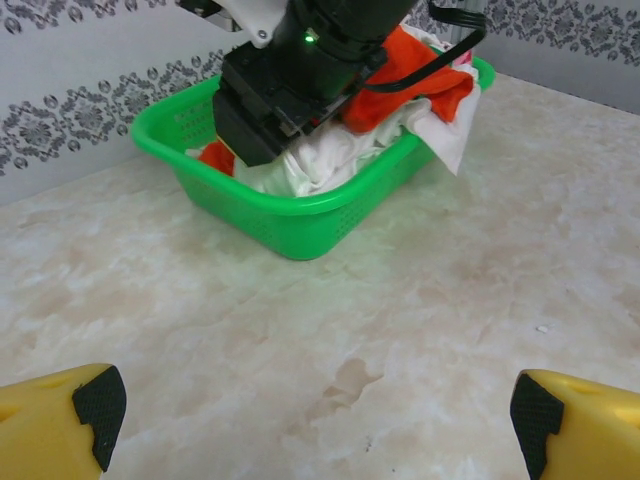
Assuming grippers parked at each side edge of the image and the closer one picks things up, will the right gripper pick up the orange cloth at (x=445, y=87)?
yes
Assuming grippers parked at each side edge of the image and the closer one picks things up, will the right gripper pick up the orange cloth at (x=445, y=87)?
yes
